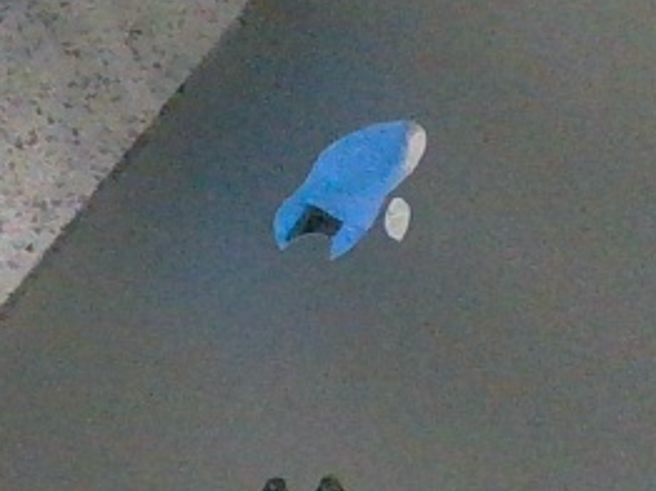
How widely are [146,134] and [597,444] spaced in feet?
0.57

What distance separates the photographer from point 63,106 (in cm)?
28.0

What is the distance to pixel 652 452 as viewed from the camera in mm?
129

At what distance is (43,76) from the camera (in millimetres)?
283

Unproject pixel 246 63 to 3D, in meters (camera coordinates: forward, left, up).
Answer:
(0.267, 0.022, 0.048)

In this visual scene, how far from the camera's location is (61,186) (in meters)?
0.27

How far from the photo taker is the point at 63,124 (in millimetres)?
279

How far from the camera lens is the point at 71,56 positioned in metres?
0.28

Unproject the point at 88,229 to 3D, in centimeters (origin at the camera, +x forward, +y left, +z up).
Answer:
(26.0, 6.3, 0.4)

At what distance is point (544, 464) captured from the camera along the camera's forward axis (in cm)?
13.9

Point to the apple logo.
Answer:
[351, 191]

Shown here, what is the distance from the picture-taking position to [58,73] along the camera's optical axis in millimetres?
283
